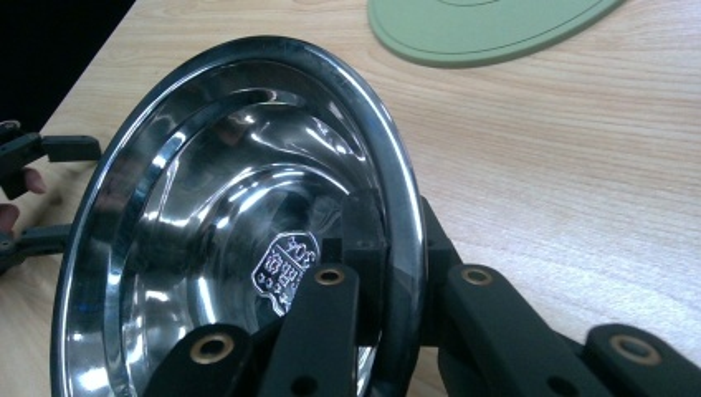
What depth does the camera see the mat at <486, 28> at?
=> The depth is 18.7 centimeters.
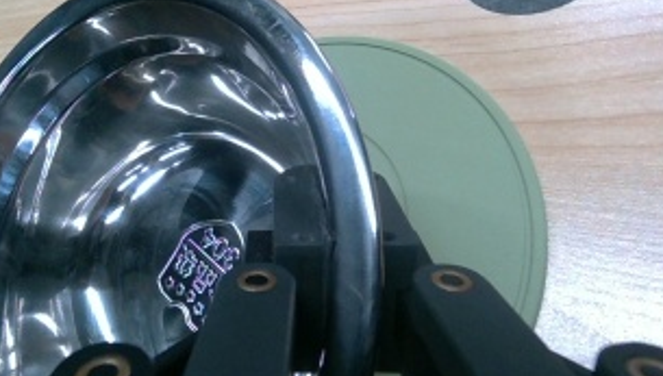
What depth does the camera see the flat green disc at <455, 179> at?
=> The depth is 15.1 centimeters.
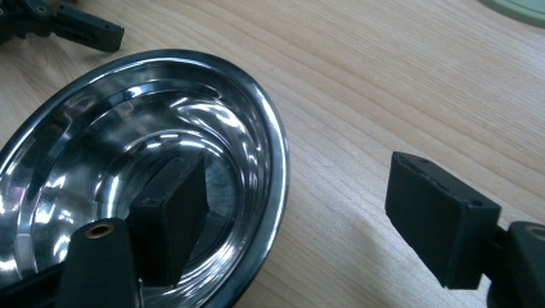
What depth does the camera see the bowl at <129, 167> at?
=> The depth is 16.1 centimeters.
